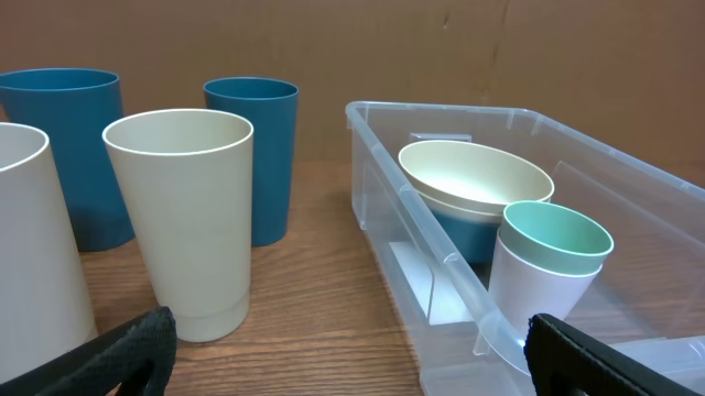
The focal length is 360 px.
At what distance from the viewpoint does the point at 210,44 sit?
1.677 feet

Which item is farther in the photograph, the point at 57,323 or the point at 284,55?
the point at 284,55

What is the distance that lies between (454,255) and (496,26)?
519 millimetres

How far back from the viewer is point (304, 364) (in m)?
0.276

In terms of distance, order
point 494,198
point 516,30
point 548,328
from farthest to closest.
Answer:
point 516,30, point 494,198, point 548,328

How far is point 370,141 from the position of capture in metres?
0.342

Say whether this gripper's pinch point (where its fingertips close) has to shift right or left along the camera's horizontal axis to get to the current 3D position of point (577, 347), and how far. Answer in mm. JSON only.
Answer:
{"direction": "right", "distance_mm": 48}

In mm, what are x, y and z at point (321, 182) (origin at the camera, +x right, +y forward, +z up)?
(-50, 553, 26)

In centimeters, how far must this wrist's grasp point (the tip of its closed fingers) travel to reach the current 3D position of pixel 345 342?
22.0

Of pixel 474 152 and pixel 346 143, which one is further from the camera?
pixel 346 143

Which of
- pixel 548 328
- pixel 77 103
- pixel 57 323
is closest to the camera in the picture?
pixel 548 328

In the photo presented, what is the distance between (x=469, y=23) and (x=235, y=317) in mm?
541

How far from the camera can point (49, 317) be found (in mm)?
199

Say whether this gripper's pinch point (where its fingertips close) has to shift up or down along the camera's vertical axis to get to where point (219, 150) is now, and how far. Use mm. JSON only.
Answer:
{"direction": "up", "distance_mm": 62}

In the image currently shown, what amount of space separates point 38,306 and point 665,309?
0.493 meters

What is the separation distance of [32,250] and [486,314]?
226 mm

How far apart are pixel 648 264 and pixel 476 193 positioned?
0.188 metres

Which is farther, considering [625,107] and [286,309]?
[625,107]

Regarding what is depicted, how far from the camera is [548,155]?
0.465m

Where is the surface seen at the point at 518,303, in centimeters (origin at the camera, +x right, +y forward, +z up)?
(12.8, 27.7, -8.1)

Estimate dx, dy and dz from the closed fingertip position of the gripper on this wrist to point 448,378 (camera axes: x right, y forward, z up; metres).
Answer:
(0.062, 0.131, -0.081)

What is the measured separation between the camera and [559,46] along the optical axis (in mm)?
609

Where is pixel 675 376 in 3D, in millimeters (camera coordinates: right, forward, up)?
(135, 149, -75)

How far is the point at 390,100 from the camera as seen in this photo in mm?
600

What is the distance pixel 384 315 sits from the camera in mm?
327

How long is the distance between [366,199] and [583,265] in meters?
0.230

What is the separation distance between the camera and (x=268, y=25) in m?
0.512
